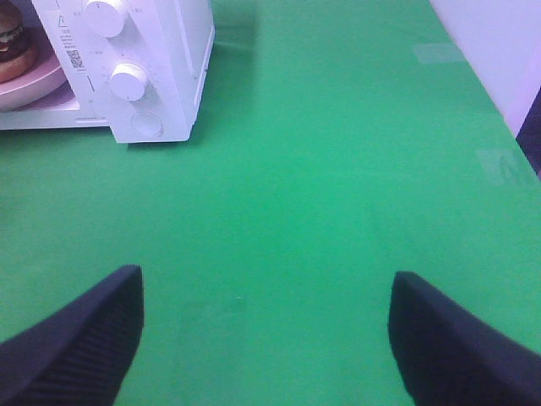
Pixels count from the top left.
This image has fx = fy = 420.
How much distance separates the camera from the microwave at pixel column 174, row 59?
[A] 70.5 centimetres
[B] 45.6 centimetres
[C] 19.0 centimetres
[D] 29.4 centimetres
[B] 45.6 centimetres
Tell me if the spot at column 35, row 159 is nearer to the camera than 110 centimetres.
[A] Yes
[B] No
[A] Yes
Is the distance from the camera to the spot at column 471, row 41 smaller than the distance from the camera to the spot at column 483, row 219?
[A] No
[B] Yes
[A] No
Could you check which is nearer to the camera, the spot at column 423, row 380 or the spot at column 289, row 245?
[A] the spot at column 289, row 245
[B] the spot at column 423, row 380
[B] the spot at column 423, row 380
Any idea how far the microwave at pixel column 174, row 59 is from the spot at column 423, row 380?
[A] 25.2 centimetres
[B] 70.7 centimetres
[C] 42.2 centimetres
[C] 42.2 centimetres
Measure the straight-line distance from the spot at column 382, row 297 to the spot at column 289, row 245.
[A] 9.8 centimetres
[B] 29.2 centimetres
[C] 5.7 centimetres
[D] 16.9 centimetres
[A] 9.8 centimetres
